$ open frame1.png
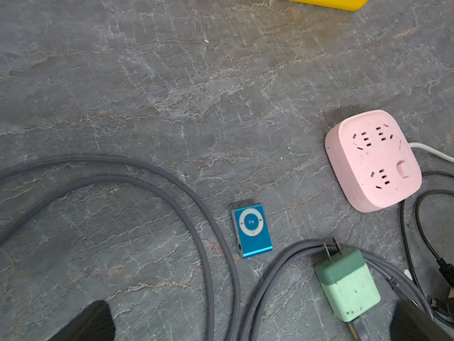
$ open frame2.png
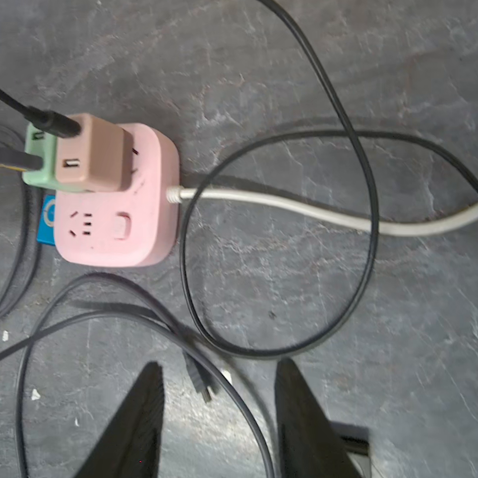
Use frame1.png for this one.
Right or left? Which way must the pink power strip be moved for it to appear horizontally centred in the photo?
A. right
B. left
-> B
